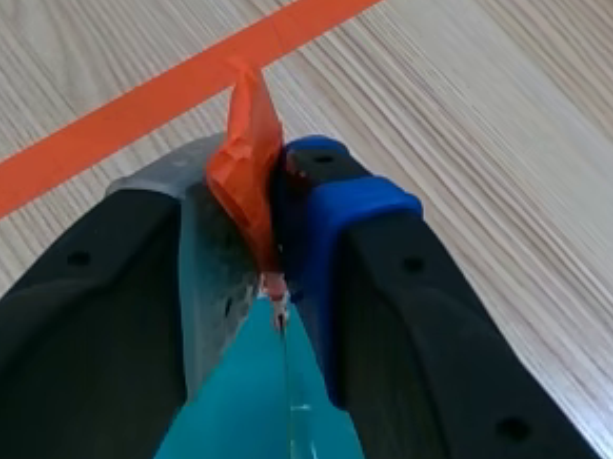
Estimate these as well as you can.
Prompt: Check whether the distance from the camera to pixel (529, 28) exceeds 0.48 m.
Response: No.

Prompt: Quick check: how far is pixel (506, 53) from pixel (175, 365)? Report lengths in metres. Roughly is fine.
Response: My estimate is 0.28 m.

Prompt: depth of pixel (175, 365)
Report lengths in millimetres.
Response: Looks like 110 mm.

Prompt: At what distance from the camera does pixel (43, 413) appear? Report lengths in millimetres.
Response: The camera is 78 mm from pixel (43, 413).

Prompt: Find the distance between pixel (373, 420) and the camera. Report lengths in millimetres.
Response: I'd say 94 mm.

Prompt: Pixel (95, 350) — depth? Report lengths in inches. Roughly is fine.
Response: Roughly 3 in.

